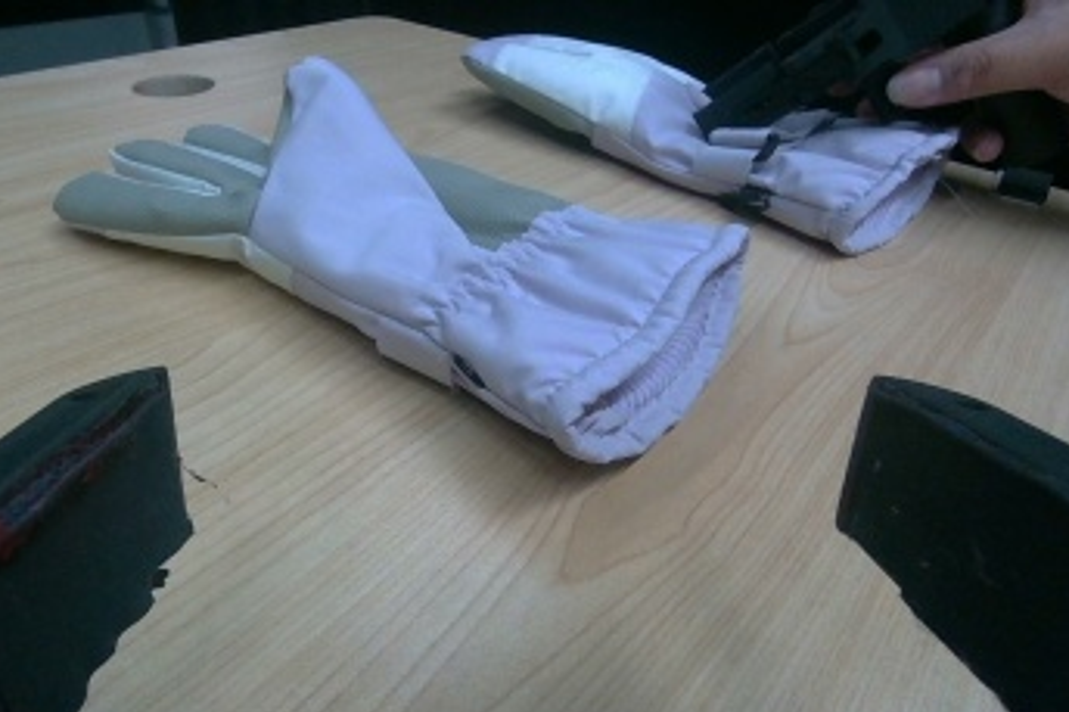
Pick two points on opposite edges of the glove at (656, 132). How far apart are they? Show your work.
Physical span ≈ 21.9 cm
Endpoints: (494, 92), (925, 199)
Span in the image = √((925 − 494)² + (199 − 92)²) = 444 px
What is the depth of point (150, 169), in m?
0.263
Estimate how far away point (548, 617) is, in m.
0.141
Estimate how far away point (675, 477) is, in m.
0.175
